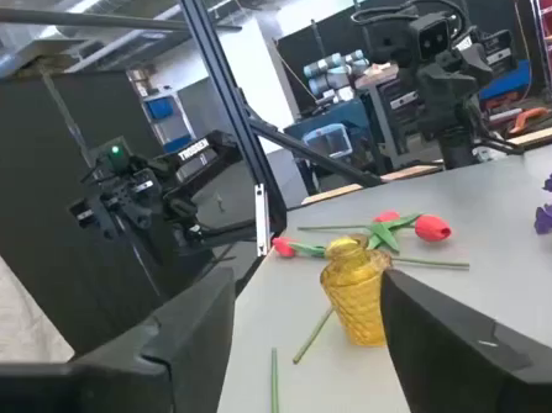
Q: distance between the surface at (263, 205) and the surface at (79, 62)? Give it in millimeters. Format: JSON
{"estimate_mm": 3905}

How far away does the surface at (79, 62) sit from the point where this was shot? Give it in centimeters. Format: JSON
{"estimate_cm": 389.6}

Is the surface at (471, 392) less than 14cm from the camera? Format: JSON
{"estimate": true}

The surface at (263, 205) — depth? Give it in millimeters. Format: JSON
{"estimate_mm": 792}

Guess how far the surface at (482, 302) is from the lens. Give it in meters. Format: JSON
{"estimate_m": 0.383}

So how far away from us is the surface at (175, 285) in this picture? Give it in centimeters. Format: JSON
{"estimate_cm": 292.4}

